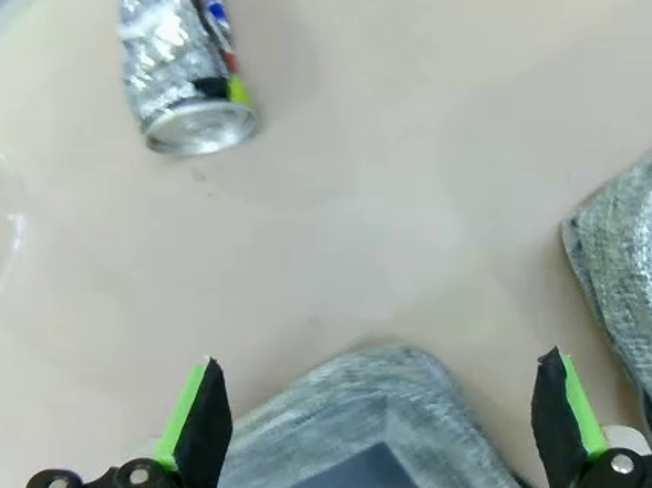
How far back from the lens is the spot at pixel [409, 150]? around 24.7 centimeters
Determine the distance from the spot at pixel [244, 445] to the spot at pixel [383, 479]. around 9.4 centimeters
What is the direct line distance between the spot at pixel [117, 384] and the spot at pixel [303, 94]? around 17.4 centimeters
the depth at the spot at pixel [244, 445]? around 16.4 centimeters
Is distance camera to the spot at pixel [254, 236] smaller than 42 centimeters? yes
